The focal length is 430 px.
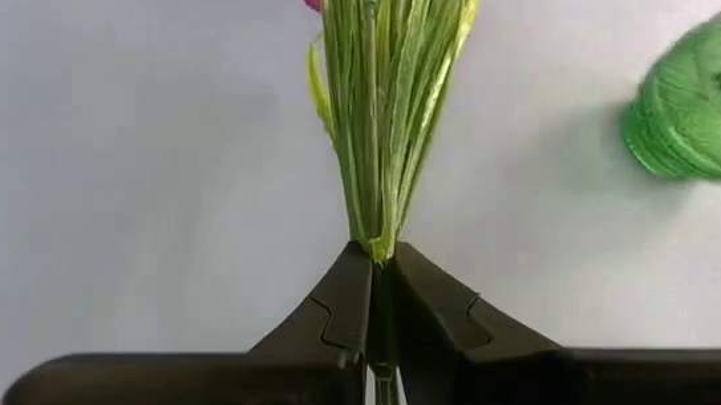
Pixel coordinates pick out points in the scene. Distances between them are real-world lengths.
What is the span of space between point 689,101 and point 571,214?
0.220 feet

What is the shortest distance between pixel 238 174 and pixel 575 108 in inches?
7.05

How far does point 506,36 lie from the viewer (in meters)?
0.24

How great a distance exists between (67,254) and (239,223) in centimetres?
7.1

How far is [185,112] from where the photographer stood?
200 mm

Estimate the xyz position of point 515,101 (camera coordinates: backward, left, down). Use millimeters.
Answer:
(-228, -82, -53)

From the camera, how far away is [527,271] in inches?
7.82

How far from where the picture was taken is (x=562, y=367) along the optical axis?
3.9 cm

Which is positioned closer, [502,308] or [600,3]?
[502,308]

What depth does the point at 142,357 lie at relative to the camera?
0.03 m

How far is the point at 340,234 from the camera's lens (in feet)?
0.63

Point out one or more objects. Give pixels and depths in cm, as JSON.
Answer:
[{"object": "green vase", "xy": [708, 104], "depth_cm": 17.8}]

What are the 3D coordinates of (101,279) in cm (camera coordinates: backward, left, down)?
(-17.1, 10.6, 3.1)

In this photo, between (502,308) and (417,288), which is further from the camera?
(502,308)

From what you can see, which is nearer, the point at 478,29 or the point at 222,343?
the point at 222,343

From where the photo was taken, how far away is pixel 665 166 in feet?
0.68

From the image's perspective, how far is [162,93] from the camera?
20.1cm

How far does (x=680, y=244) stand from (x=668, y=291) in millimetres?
26
